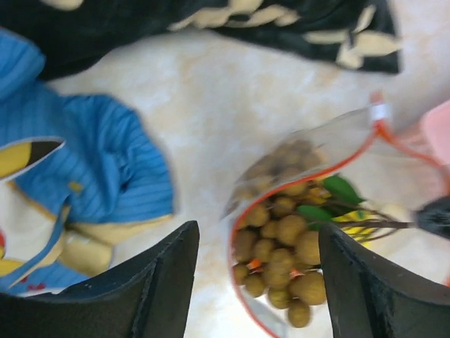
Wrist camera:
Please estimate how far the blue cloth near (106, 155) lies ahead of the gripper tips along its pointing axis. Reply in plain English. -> Looking down the gripper's axis, the fingertips are behind the blue cloth near (106, 155) by 17.5 centimeters.
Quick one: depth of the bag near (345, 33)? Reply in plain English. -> The image puts the bag near (345, 33) at a depth of 41.9 centimeters.
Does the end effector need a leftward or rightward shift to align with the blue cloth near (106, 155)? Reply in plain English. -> With the gripper as reference, the blue cloth near (106, 155) sits to the left.
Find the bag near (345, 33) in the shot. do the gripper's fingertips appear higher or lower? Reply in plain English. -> In the shot, the gripper's fingertips appear lower than the bag near (345, 33).
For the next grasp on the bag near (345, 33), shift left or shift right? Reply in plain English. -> To bring the tool in line with the bag near (345, 33), nudge it right.
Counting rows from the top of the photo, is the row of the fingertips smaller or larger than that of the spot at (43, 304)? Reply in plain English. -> The row number is smaller for the fingertips.
